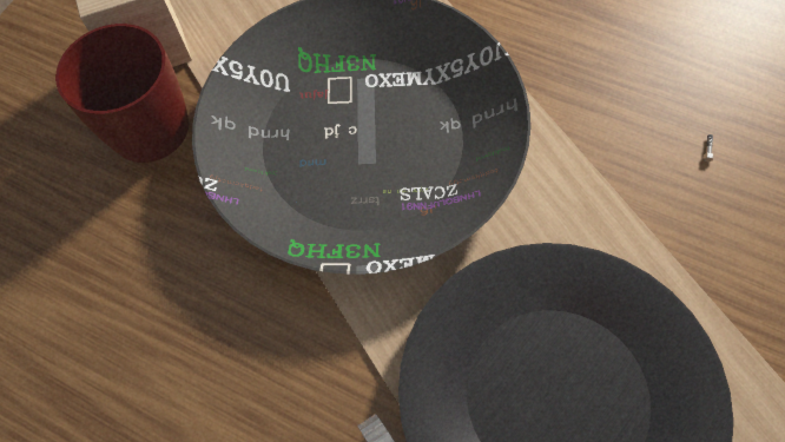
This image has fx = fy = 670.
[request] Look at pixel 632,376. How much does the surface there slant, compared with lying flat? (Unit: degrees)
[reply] 0
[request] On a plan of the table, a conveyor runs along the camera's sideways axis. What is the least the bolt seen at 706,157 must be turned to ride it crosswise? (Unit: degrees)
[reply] 18
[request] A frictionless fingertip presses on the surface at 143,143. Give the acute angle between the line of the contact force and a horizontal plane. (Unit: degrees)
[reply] 6
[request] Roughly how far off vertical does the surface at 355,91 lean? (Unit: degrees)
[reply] 90
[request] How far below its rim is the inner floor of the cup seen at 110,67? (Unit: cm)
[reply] 7
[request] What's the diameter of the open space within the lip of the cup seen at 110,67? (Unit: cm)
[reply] 7
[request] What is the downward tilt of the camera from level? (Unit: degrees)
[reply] 64
